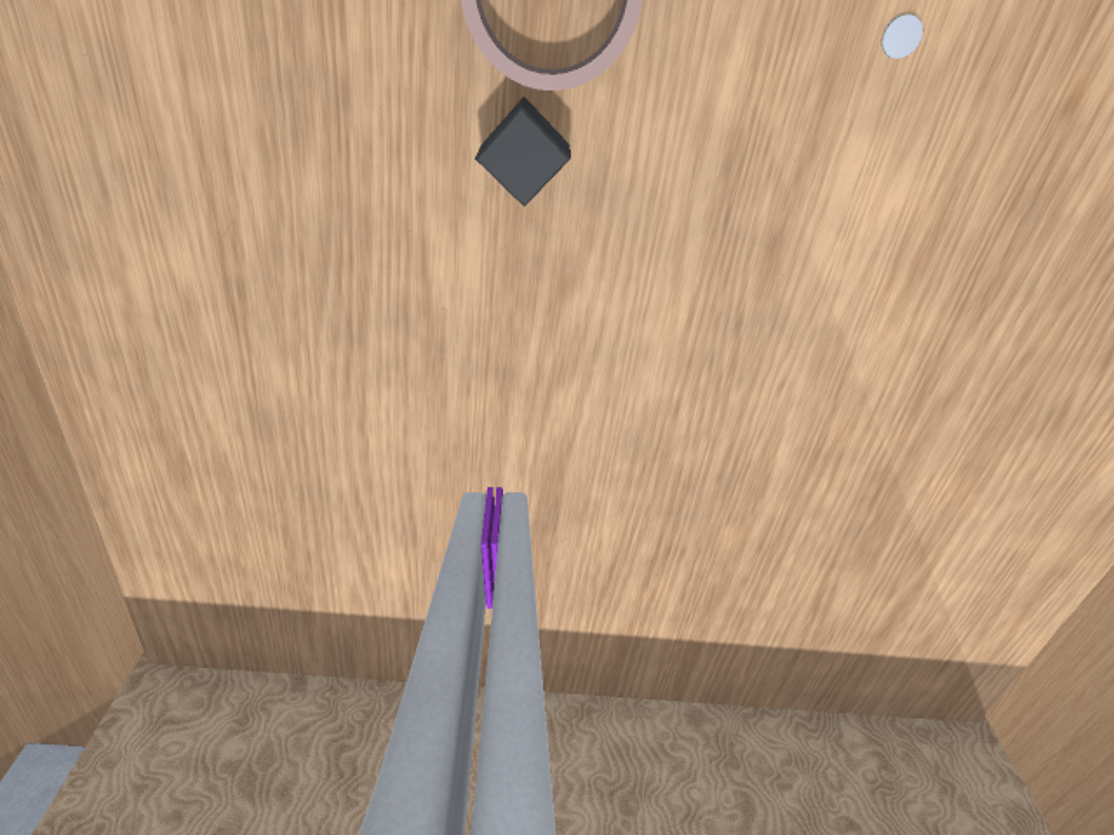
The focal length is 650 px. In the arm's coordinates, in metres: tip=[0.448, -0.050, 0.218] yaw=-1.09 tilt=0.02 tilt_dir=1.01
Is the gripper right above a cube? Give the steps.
Cube: pixel (524, 152)
Going straight down, the gripper lands at: (534, 175)
Gap right in the picture ~ -0.006 m
Gap up in the picture ~ 0.012 m
Picture right, in the arm's axes = (cos(yaw), sin(yaw)) = (cos(-1.09), sin(-1.09)) = (0.462, -0.887)
Picture up, in the arm's axes = (-sin(yaw), cos(yaw)) = (0.887, 0.462)
Move = gap right * picture right + gap up * picture up = -0.006 * (0.462, -0.887) + 0.012 * (0.887, 0.462) = (0.008, 0.011) m
Target = tip + move = (0.448, -0.050) + (0.008, 0.011) = (0.456, -0.039) m
Distance to move = sqrt(0.008**2 + 0.011**2) = 0.014 m
Lined up (within 0.02 m)? 0.014 < 0.02, so yes
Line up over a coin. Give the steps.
Coin: pixel (902, 35)
Going straight down, the gripper lands at: (534, 175)
Gap right in the picture ~ 0.197 m
Gap up in the picture ~ 0.065 m
Picture right, in the arm's axes = (cos(yaw), sin(yaw)) = (cos(-1.09), sin(-1.09)) = (0.462, -0.887)
Picture up, in the arm's axes = (-sin(yaw), cos(yaw)) = (0.887, 0.462)
Move = gap right * picture right + gap up * picture up = 0.197 * (0.462, -0.887) + 0.065 * (0.887, 0.462) = (0.149, -0.145) m
Target = tip + move = (0.448, -0.050) + (0.149, -0.145) = (0.597, -0.195) m
Distance to move = sqrt(0.149**2 + (-0.145)**2) = 0.208 m
Lined up before moving (within 0.02 m)? 0.208 >= 0.02, so no
